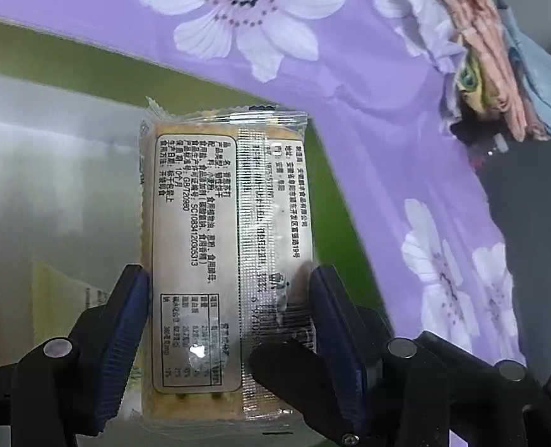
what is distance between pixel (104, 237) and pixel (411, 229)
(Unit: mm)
Roughly 359 millimetres in a straight line.
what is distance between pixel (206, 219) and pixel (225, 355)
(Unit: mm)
Roughly 43 millimetres in a straight line.
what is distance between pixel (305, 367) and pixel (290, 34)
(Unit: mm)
Roughly 405 millimetres in a straight line.
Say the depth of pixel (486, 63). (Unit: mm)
Looks like 580 millimetres.
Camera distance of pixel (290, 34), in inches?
It's about 16.4 inches away.
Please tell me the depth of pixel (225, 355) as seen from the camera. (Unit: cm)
The camera is 11.4 centimetres from pixel (225, 355).
